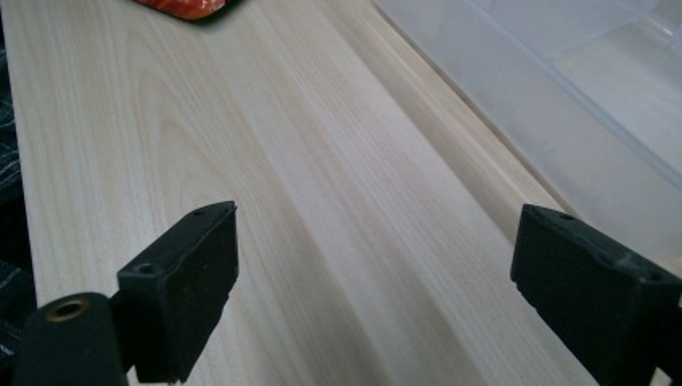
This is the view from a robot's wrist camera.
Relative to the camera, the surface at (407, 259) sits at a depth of 0.140 meters.
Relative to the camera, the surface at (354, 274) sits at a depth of 0.138 meters.
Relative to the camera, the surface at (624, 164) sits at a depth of 0.111 meters.
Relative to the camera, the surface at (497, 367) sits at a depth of 0.120 meters.
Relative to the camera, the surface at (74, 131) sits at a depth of 0.180 meters.
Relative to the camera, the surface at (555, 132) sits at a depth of 0.132 meters.
